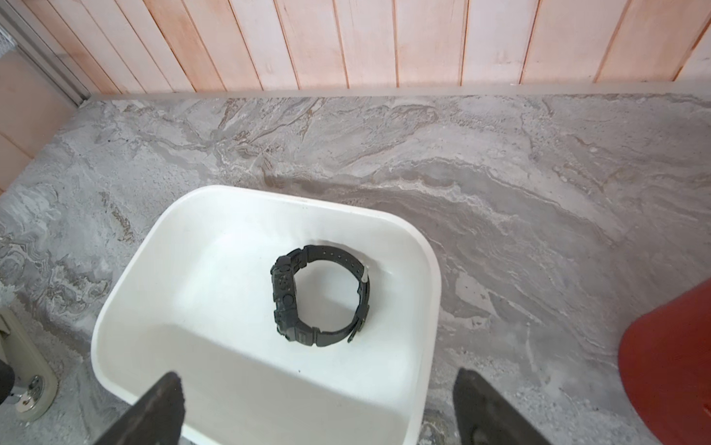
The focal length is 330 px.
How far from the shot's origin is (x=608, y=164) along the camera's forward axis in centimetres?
30.9

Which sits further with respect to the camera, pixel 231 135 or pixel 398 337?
pixel 231 135

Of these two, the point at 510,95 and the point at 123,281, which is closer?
the point at 123,281

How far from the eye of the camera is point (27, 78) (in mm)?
485

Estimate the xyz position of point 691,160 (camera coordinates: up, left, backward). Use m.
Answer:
(0.049, -0.278, -0.299)

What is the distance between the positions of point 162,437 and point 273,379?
191mm

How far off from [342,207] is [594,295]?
0.193m

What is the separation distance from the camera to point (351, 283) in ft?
0.932

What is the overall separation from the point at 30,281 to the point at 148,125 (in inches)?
10.26

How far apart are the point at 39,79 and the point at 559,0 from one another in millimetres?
763

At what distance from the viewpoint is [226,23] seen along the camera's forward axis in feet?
1.333

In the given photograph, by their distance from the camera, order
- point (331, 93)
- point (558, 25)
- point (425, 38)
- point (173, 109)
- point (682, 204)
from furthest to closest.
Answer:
1. point (173, 109)
2. point (331, 93)
3. point (425, 38)
4. point (558, 25)
5. point (682, 204)

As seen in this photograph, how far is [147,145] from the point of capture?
467 millimetres

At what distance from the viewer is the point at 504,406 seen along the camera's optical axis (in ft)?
0.274

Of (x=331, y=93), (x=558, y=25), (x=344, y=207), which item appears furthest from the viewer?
(x=331, y=93)

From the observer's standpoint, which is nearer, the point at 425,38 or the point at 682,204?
the point at 682,204

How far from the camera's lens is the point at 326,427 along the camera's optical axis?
0.234 m

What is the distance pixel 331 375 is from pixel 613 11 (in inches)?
15.21

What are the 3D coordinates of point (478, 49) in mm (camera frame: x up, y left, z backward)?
(178, -134, -364)

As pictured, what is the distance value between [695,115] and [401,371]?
34.0 centimetres

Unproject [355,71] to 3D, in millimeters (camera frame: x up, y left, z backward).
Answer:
(188, 2, -424)

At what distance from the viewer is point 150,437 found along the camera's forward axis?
0.245ft

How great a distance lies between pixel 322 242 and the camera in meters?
0.294
